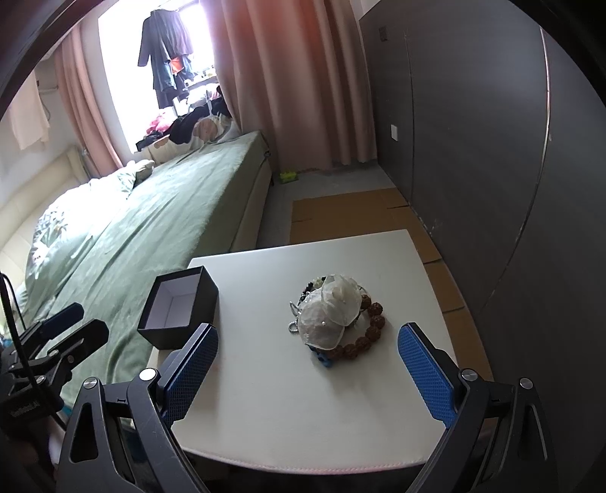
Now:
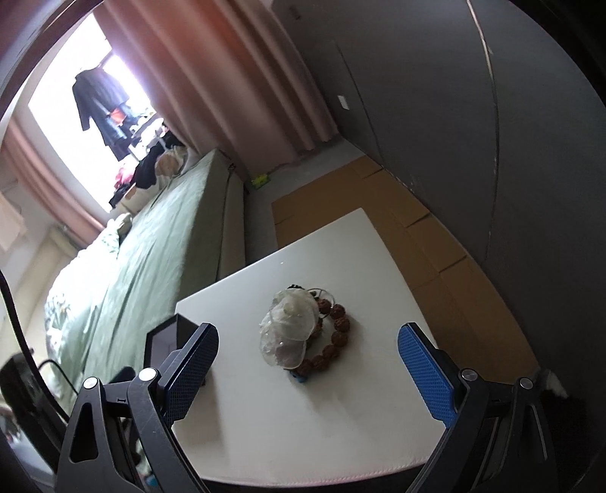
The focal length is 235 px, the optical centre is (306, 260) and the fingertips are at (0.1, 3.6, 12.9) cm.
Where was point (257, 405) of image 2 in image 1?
[272, 381]
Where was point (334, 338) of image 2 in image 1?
[369, 332]
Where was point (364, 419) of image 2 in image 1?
[383, 412]
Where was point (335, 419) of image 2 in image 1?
[354, 408]
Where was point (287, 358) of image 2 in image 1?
[324, 338]
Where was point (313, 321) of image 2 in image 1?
[357, 310]
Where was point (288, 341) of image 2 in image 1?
[330, 322]
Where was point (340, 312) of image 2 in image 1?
[378, 310]
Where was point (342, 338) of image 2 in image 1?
[377, 334]
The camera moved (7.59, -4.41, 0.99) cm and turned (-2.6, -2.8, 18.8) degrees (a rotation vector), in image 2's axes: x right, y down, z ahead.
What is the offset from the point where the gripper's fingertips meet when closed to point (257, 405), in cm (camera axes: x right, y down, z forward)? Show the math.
In image 1: (272, 381)
Lens distortion: too large to triangulate
Depth ≈ 24.3 cm
Right of the camera ≈ -6.0 cm
Down from the camera ≈ 17.7 cm
Offset = (right, down, depth) − fingertips = (-6.0, 17.7, 24.3) − (0.1, 3.6, 12.9) = (-6.1, 14.1, 11.4) cm
Would the fingertips close on that exact spot? no
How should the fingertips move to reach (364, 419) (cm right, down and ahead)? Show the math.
In image 1: (383, 412)
Lens distortion: too large to triangulate
Depth ≈ 18.8 cm
Right of the camera ≈ 5.7 cm
Down from the camera ≈ 15.6 cm
Offset = (right, down, depth) − fingertips = (5.7, 15.6, 18.8) − (0.1, 3.6, 12.9) = (5.6, 12.0, 5.9) cm
Would the fingertips close on that exact spot? no
